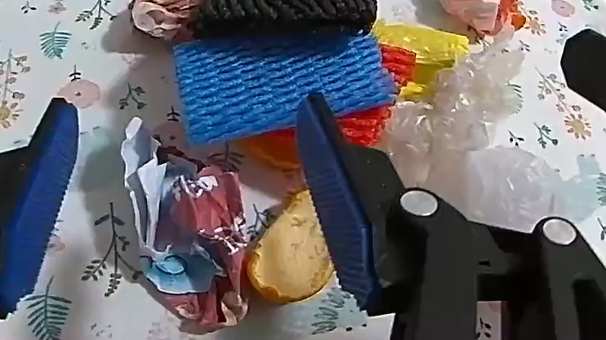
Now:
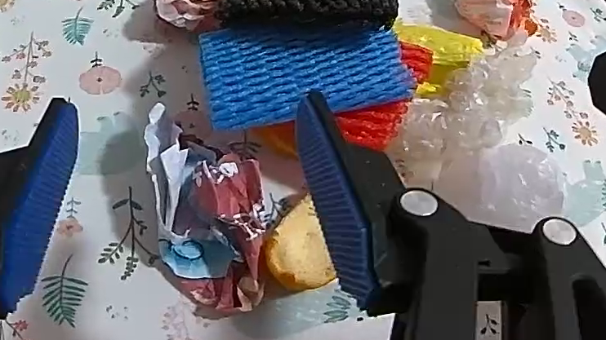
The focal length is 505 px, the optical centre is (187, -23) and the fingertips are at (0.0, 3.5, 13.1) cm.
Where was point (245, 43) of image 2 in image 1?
[220, 53]
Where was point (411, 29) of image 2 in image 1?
[394, 29]
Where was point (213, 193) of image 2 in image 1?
[191, 208]
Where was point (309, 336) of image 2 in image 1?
out of view
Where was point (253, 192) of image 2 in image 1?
[233, 205]
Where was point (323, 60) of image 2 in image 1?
[300, 68]
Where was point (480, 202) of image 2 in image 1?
[468, 207]
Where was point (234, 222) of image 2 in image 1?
[215, 236]
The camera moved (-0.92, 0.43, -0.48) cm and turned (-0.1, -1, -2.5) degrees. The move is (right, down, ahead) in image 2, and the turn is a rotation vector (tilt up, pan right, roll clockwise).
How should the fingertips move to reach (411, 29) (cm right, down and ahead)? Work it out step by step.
Match in image 1: (394, 29)
Lens distortion: too large to triangulate
Depth by eye ≈ 26.0 cm
Right of the camera ≈ 12.5 cm
Down from the camera ≈ 2.9 cm
From the fingertips = (right, down, depth) - fingertips = (12.5, 2.9, 26.0) - (0.0, 3.5, 13.1) = (12.5, -0.6, 12.9) cm
Between the fingers? no
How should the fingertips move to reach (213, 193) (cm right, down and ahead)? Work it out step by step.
Match in image 1: (191, 208)
Lens distortion: too large to triangulate
Depth by eye ≈ 18.6 cm
Right of the camera ≈ 1.0 cm
Down from the camera ≈ 8.5 cm
From the fingertips = (right, down, depth) - fingertips = (1.0, 8.5, 18.6) - (0.0, 3.5, 13.1) = (1.0, 5.0, 5.5) cm
Between the fingers? no
